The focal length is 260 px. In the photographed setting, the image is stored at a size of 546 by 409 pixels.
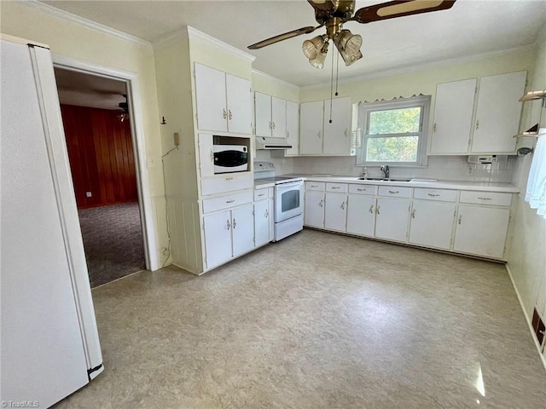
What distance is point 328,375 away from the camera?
5.23ft

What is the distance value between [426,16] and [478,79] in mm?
1540

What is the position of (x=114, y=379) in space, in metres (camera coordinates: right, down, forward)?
(-0.97, 1.08, 1.58)

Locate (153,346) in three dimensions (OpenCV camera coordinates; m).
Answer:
(-0.86, 1.02, 1.85)

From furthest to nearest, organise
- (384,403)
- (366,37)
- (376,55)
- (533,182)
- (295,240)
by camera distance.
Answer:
(295,240), (376,55), (366,37), (533,182), (384,403)

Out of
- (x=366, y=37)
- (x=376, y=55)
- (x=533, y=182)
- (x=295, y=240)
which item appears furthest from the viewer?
(x=295, y=240)

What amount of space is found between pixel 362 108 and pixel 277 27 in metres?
2.36

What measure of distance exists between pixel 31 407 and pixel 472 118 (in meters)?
4.78

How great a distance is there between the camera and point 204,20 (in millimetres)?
2295

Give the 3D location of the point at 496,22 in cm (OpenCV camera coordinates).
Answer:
(204, -167, 235)

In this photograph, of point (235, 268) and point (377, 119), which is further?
point (377, 119)

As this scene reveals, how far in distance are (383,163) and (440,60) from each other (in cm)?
152

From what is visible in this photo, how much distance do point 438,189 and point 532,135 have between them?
3.94 feet

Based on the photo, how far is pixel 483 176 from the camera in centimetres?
350

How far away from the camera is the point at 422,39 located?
271 centimetres

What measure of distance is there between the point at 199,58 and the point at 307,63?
1527mm

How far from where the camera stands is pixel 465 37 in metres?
2.66

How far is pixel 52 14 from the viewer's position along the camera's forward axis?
82.0 inches

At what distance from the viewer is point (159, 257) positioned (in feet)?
10.1

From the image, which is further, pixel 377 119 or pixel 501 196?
pixel 377 119

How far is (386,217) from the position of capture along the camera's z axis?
3.75 m

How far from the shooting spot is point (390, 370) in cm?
162

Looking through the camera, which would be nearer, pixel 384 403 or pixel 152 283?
pixel 384 403
